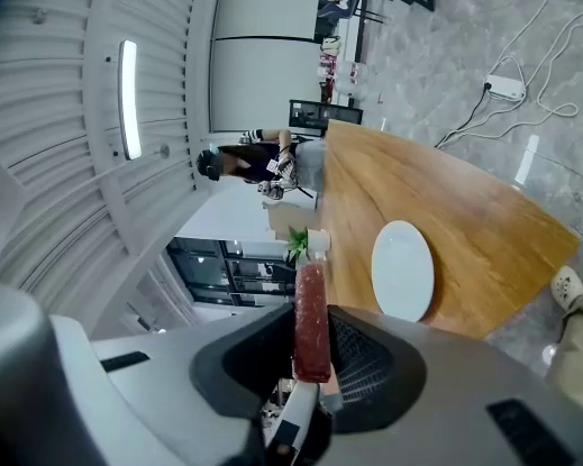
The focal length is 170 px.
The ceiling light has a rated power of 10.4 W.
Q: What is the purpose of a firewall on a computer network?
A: A firewall monitors network traffic and blocks connections that its security rules do not permit.
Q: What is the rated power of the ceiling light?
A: The rated power of the ceiling light is 10.4 W.
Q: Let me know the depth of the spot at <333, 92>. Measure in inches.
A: 89 inches
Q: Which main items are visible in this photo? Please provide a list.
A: Table, white plate, potted plant, person, power strip, cables
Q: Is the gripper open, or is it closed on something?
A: The gripper is closed on a reddish-brown, bar-shaped object.
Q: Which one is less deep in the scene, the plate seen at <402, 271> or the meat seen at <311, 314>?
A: The meat
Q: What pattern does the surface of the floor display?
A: A mottled grey, marble-like pattern
